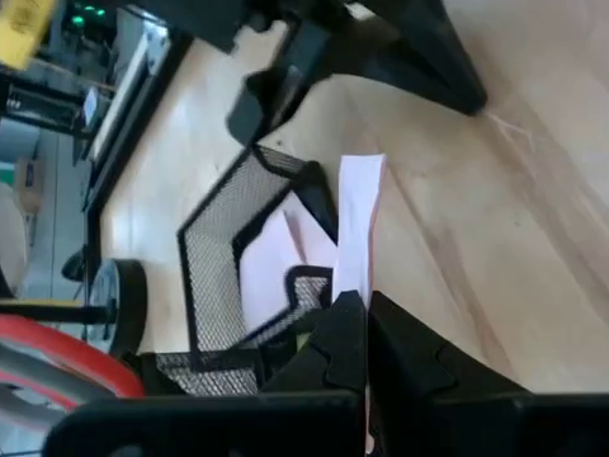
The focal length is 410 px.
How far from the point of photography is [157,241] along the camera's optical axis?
45.9cm

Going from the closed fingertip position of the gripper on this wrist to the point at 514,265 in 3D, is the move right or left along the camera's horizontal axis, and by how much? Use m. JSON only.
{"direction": "right", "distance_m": 0.069}

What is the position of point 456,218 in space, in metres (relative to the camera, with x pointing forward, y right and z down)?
(0.182, 0.068, -0.004)

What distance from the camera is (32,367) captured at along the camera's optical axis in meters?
0.17

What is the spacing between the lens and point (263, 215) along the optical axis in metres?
0.29

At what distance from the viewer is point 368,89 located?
0.24m

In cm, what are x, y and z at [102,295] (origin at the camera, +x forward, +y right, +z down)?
(49.0, -23.7, 7.8)

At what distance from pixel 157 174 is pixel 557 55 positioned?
427mm

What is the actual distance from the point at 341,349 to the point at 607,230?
0.391ft

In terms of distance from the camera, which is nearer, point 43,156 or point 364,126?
point 364,126

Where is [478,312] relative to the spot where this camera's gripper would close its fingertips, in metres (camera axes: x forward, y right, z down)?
(0.059, 0.058, 0.015)

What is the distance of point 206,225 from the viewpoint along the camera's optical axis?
0.30m

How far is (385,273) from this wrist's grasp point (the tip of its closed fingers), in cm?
10.4

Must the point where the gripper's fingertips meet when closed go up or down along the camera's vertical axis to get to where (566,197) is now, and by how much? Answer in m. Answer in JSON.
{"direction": "up", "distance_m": 0.032}

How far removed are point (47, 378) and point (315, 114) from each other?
8.08 inches

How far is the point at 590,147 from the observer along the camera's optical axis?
144mm

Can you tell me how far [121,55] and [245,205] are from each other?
13.596 feet

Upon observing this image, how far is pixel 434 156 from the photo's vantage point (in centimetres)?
19.6

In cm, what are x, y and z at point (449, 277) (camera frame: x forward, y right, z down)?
(18.1, 6.5, 2.2)

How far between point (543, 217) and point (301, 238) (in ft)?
0.46

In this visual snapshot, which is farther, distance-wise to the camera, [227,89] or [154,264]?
[154,264]

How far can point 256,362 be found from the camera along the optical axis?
222 millimetres

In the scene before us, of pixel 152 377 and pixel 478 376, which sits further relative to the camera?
pixel 152 377

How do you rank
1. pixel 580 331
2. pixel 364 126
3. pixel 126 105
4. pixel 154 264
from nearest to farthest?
1. pixel 580 331
2. pixel 364 126
3. pixel 154 264
4. pixel 126 105

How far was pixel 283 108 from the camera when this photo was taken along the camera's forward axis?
0.23 metres

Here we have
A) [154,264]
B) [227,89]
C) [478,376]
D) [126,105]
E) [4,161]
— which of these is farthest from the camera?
[4,161]

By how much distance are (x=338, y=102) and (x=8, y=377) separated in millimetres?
218
